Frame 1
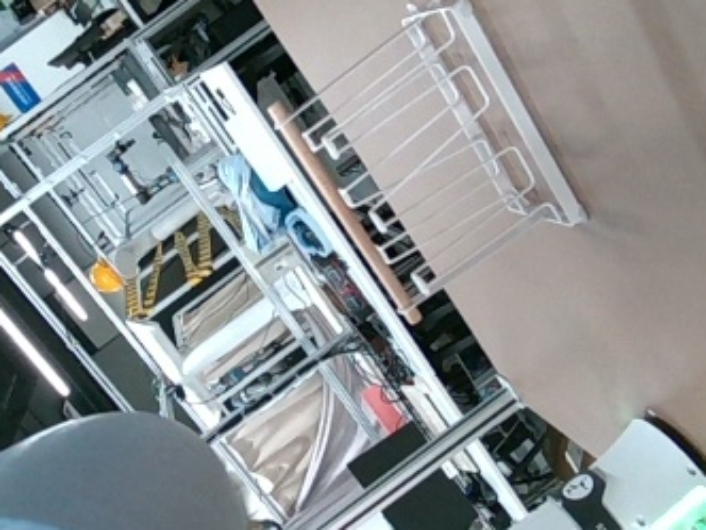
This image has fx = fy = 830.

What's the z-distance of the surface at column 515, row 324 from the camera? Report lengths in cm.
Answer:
133.3
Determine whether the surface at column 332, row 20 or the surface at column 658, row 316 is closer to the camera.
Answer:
surface at column 658, row 316
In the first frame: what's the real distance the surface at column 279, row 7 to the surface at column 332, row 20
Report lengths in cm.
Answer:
25.4
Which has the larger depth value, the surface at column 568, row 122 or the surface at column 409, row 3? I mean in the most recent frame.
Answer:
surface at column 409, row 3
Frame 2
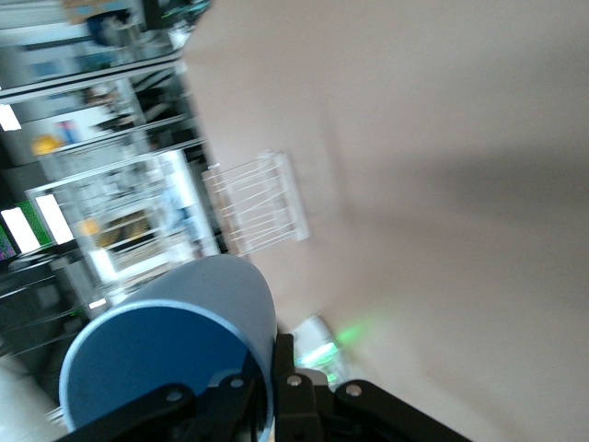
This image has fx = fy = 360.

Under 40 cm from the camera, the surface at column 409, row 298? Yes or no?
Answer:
no
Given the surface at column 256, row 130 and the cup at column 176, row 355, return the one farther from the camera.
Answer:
surface at column 256, row 130
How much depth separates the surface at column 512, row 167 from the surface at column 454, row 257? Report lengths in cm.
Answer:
12.9
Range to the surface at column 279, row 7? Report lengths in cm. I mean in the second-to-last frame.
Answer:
135.8
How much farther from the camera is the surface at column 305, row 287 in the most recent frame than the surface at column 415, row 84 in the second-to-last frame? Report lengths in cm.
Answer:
18.7
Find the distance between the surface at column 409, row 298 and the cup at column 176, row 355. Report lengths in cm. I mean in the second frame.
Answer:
53.4
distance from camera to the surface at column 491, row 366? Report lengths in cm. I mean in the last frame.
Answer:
52.5
